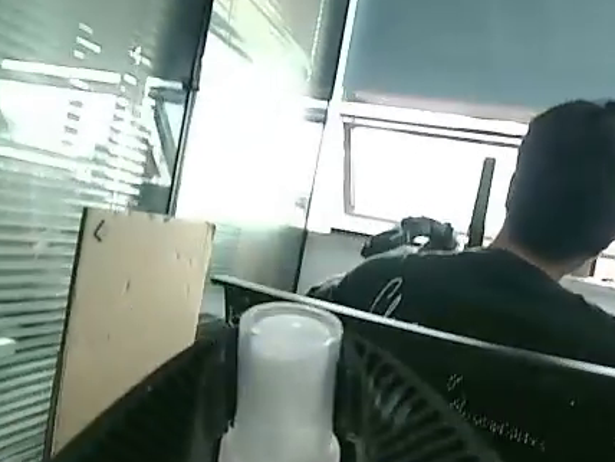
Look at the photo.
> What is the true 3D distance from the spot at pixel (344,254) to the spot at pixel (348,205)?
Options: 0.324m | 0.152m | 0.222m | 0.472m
0.152m
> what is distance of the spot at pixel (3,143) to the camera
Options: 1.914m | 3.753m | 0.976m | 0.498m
0.976m
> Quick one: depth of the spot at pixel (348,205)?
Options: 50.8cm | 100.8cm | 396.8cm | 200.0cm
200.0cm
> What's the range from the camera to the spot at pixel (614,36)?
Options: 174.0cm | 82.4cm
174.0cm
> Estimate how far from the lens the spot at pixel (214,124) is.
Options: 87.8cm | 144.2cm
144.2cm
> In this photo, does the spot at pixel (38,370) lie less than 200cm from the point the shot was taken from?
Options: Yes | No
Yes
